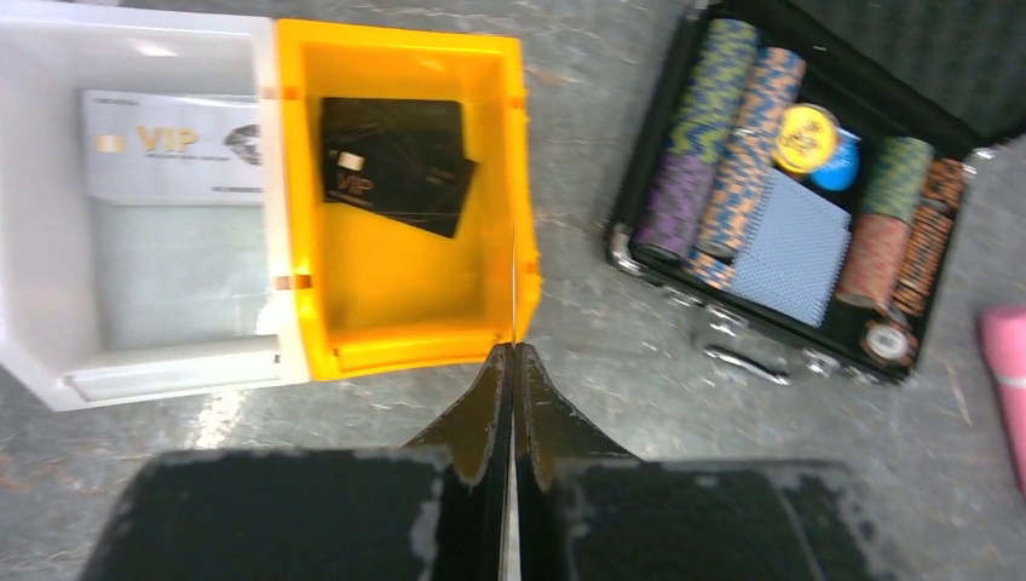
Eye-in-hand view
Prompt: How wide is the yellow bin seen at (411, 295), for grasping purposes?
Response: around 11.8 cm

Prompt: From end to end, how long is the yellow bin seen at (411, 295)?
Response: around 17.8 cm

